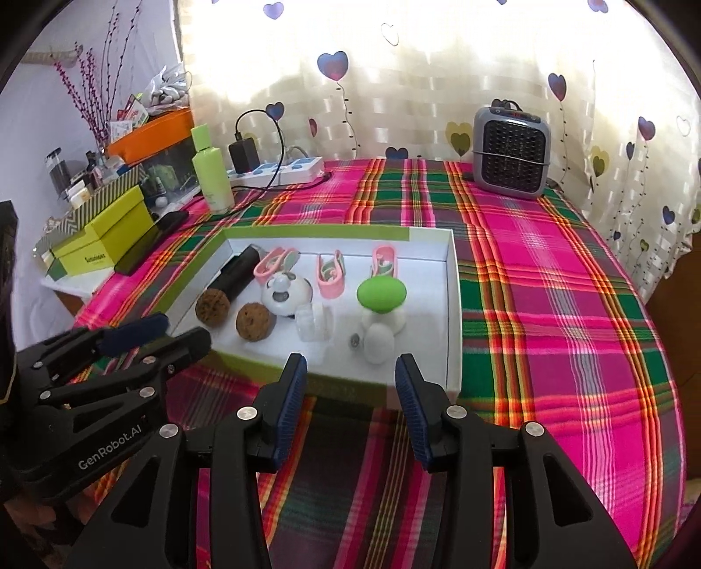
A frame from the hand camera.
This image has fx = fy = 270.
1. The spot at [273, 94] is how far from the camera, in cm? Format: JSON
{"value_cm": 45.9}
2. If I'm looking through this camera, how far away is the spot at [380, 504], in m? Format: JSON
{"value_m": 0.111}
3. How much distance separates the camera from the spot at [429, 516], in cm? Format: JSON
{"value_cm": 10.1}
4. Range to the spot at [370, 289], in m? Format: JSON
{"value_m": 0.182}
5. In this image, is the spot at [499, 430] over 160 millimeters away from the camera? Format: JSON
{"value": false}
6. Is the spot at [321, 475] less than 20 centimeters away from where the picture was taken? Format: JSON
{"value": true}
